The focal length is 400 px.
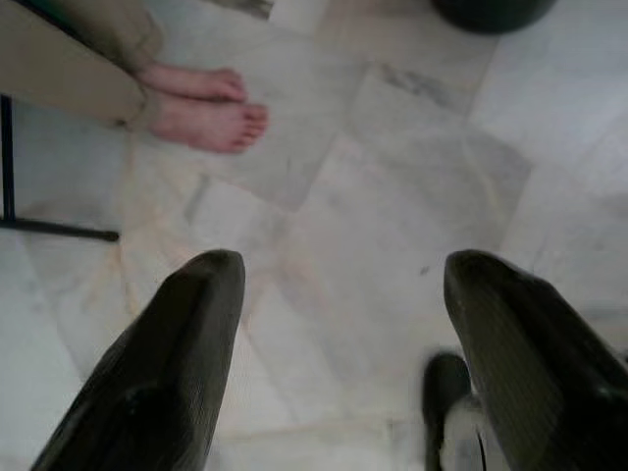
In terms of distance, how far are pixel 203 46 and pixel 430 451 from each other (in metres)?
0.852

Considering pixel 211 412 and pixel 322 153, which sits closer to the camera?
pixel 211 412

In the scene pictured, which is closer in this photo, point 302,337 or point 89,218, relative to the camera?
point 302,337

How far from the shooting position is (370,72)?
722 mm

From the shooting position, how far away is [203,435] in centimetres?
7.2

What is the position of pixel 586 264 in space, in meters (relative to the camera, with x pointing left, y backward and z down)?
(-0.421, -0.604, 0.050)

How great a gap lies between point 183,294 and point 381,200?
619 mm

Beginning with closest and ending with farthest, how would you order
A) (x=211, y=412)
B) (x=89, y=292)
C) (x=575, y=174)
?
(x=211, y=412) → (x=575, y=174) → (x=89, y=292)

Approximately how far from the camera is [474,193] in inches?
25.44

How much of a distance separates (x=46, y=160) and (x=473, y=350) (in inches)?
39.62

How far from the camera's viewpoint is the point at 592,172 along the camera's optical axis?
0.624 meters

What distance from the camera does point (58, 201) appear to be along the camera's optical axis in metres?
0.828

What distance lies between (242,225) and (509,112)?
50.0 centimetres

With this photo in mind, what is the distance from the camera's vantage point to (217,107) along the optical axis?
720mm

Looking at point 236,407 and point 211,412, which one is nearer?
point 211,412

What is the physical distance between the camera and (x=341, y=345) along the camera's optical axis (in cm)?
63.9

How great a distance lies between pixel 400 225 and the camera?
2.161 feet

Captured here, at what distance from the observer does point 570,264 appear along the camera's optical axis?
607mm

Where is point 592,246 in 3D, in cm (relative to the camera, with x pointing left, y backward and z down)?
(-43.2, -60.7, 2.2)

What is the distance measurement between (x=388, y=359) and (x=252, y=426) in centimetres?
24.8

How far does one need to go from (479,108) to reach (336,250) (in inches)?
13.66

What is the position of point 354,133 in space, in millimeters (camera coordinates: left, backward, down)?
(-69, -702, -177)

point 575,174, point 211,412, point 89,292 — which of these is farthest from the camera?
point 89,292
